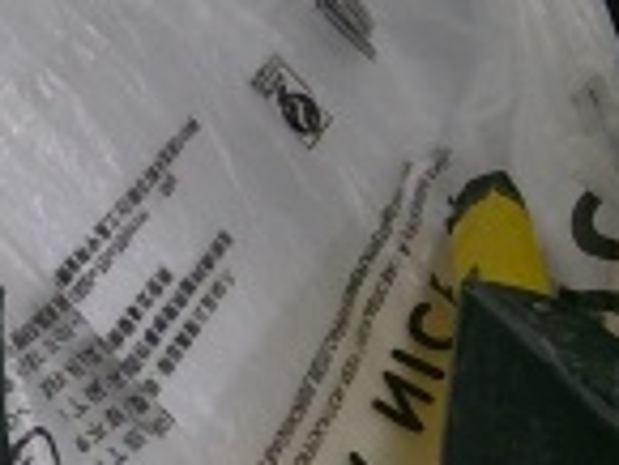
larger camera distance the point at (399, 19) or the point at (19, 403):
the point at (399, 19)
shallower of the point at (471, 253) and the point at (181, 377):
the point at (181, 377)
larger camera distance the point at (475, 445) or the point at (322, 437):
the point at (322, 437)
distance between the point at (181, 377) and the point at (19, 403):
1.5 inches
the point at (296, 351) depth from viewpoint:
7.6 inches
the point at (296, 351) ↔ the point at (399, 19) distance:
4.6 inches
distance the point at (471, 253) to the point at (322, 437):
2.5 inches
